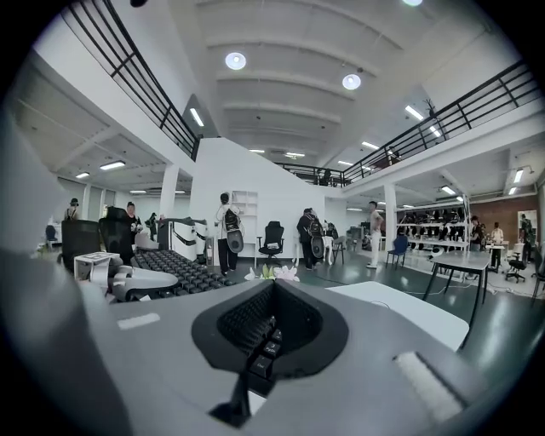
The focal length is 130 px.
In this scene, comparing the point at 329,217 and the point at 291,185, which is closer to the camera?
the point at 291,185

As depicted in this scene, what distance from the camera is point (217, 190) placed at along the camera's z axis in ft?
10.38

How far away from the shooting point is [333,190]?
4685mm

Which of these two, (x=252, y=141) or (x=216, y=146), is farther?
(x=252, y=141)

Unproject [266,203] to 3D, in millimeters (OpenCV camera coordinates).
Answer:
(-235, -340, 3307)

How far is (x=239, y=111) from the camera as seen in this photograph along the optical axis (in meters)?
4.45

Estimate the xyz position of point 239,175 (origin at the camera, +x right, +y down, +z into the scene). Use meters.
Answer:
(-0.942, -1.073, 3.262)

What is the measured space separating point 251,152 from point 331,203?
391.9cm

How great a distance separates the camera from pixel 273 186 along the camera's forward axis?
3.37 metres

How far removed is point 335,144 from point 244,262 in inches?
254.73

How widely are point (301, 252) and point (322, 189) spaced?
2602mm

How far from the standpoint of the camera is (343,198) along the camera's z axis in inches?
187.57

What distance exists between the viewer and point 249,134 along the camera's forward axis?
19.324 feet

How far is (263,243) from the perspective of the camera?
3.22 metres

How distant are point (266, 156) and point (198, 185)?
492.2cm

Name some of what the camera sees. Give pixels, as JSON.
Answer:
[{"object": "distance", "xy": [228, 225]}]

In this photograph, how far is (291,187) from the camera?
11.329ft

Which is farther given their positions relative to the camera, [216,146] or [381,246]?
[381,246]
